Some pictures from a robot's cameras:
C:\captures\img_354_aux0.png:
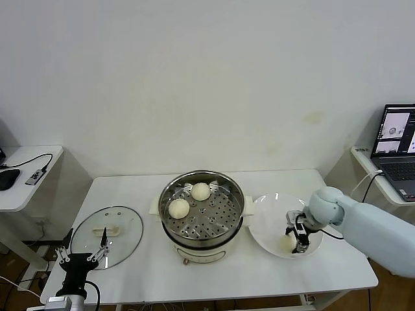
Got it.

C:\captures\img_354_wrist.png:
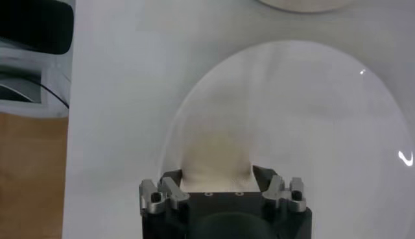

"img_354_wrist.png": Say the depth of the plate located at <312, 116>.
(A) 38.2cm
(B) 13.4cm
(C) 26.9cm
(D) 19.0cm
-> C
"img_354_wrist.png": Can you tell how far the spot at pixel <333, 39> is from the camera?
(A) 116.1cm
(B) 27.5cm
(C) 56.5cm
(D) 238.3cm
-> B
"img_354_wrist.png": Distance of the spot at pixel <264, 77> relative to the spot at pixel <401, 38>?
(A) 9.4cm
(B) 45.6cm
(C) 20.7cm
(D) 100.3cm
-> C
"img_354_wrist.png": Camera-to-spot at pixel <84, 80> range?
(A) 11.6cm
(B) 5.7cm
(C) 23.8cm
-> C
